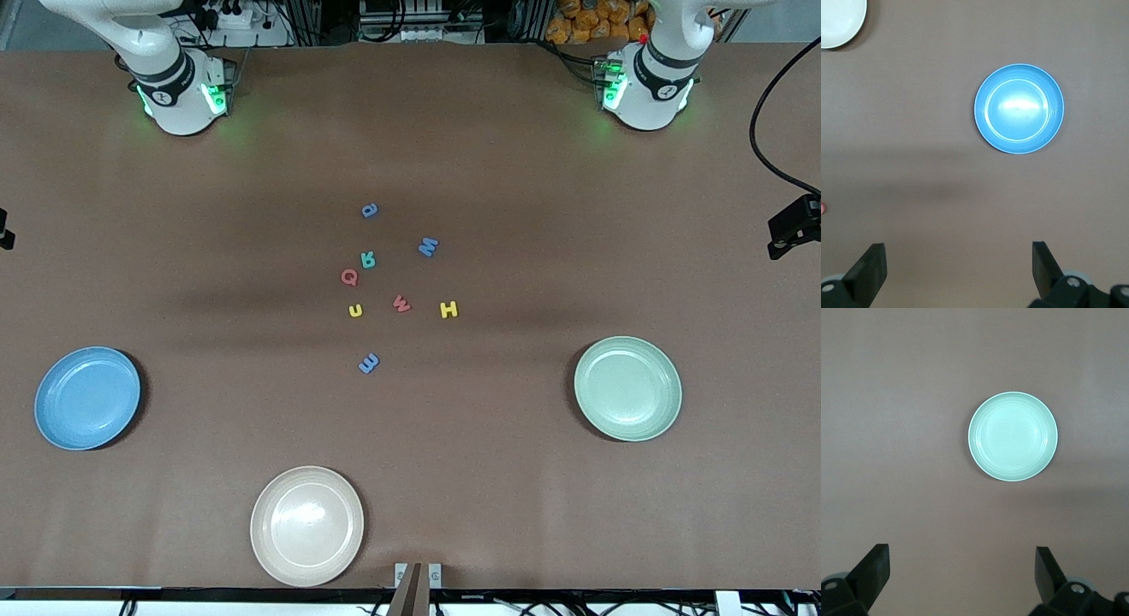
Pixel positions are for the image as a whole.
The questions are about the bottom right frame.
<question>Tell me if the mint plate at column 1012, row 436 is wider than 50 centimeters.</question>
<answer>No.</answer>
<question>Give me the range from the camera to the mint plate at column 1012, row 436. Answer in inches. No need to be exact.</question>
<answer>23 inches.</answer>
